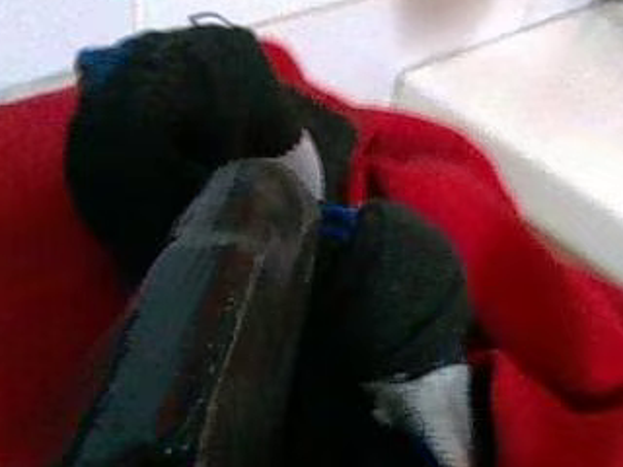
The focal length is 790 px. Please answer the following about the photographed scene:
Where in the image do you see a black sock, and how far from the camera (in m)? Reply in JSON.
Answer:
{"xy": [182, 117], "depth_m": 0.101}

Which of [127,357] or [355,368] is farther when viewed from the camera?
[355,368]

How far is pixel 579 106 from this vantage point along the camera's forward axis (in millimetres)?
440

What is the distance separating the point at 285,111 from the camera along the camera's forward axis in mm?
110

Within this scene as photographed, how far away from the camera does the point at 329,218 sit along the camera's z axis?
10.2 cm

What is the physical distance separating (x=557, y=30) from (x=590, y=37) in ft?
0.08

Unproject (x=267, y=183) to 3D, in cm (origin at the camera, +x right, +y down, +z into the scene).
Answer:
(-0.5, -0.6, 8.9)

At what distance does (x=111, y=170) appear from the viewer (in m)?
0.10

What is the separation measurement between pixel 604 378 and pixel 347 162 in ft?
0.17

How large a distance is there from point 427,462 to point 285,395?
29 mm

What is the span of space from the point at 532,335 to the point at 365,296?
3.8 cm

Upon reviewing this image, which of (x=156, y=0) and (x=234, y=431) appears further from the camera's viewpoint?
(x=156, y=0)

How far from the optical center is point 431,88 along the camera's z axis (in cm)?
44.5

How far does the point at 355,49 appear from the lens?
0.41m

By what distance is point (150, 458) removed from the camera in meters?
0.06

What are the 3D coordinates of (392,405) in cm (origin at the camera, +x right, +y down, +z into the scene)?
(1.0, 2.1, 9.7)

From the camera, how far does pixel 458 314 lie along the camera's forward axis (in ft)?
0.33

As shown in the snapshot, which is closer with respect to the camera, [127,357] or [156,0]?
[127,357]
